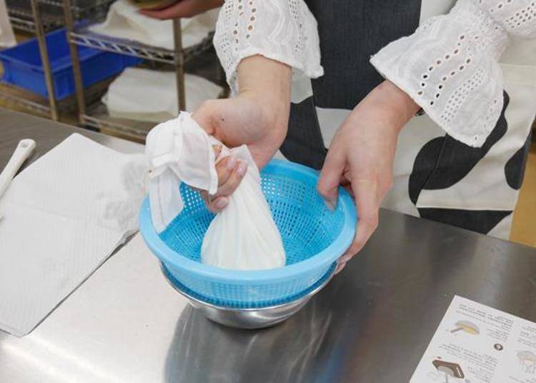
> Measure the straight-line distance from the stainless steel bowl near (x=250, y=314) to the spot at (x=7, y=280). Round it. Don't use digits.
Twenty-nine centimetres.
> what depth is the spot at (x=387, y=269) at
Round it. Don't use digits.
Ninety-seven centimetres.
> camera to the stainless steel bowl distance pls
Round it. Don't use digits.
Eighty-four centimetres.
